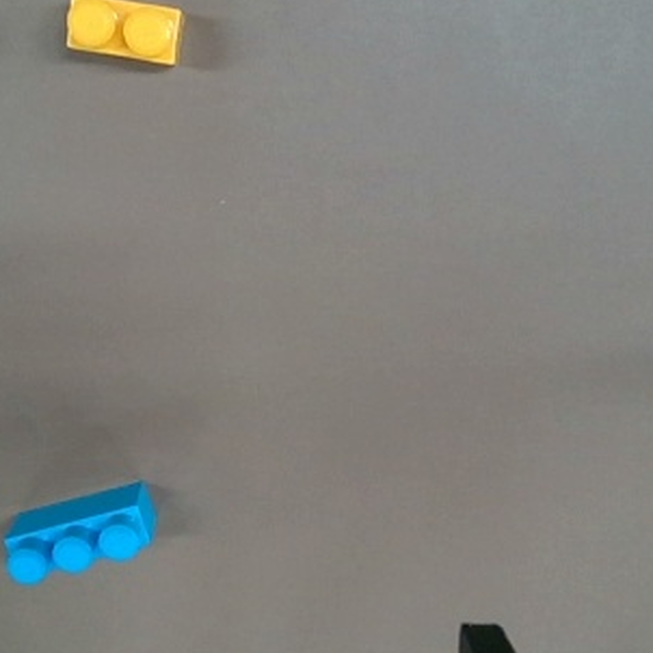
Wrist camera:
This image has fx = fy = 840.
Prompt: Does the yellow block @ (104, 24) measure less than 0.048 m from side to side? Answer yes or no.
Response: Yes

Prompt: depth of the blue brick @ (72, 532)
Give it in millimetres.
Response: Maybe 556 mm.

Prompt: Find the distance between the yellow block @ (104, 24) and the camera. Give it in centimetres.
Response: The camera is 47.1 cm from the yellow block @ (104, 24).

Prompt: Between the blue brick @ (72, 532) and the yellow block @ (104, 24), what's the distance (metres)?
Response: Estimated: 0.321 m.

